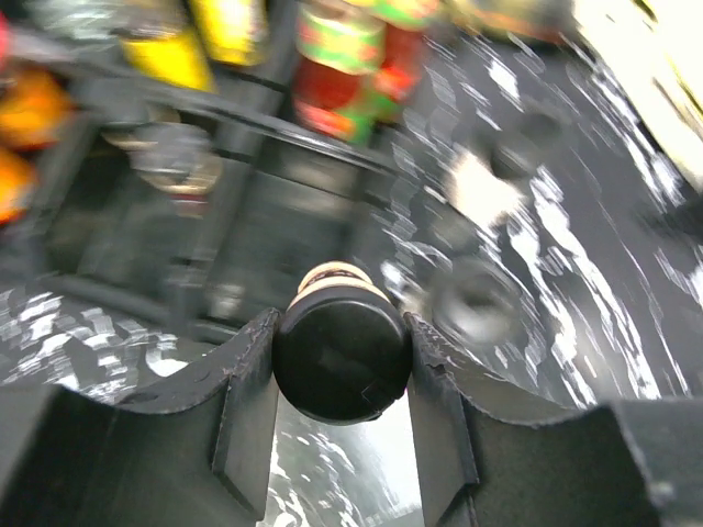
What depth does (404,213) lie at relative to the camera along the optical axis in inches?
16.30

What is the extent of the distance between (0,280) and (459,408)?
440 millimetres

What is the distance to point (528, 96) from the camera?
1.481 feet

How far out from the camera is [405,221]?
1.353ft

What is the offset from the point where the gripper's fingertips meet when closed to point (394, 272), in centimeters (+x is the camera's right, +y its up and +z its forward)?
(4.1, 1.4, 25.2)

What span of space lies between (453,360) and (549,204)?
15.02 inches

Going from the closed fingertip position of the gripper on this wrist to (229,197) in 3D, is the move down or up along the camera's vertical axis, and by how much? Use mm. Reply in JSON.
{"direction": "up", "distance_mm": 73}

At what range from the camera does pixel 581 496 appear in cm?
4.5

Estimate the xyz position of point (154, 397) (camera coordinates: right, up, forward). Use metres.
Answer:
(-0.034, -0.022, 0.072)

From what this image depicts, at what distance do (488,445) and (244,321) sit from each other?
337mm

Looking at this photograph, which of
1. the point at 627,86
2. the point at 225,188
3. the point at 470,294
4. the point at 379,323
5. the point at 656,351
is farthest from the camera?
the point at 627,86

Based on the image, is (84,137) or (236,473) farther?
(84,137)

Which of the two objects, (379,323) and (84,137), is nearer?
(379,323)

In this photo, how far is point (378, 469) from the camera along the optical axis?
36.5 centimetres

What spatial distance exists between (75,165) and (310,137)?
0.182 m

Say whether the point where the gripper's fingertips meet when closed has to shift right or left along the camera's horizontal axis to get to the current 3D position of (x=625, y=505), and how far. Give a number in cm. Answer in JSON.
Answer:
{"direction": "right", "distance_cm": 2.6}

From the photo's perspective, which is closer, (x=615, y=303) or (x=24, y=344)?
(x=24, y=344)

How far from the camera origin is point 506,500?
0.062m

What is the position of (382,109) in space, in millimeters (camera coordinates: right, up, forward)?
(27, 144, 388)

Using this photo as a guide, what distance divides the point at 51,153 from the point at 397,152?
0.293m

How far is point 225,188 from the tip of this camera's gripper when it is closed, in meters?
0.213

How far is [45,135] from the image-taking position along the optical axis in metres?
0.345

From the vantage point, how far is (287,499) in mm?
355

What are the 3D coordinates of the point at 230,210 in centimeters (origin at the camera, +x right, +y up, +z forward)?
(-9.6, 4.5, 33.6)

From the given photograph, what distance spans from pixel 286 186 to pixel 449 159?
16.5cm

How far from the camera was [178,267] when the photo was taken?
309mm

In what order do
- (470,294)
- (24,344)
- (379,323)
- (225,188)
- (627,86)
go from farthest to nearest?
(627,86) > (24,344) > (225,188) > (470,294) > (379,323)
